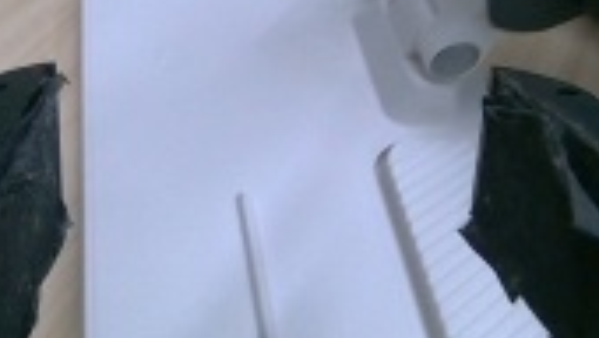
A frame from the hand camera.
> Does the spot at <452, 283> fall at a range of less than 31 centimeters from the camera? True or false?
true
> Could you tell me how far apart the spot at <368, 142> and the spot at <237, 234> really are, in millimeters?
55
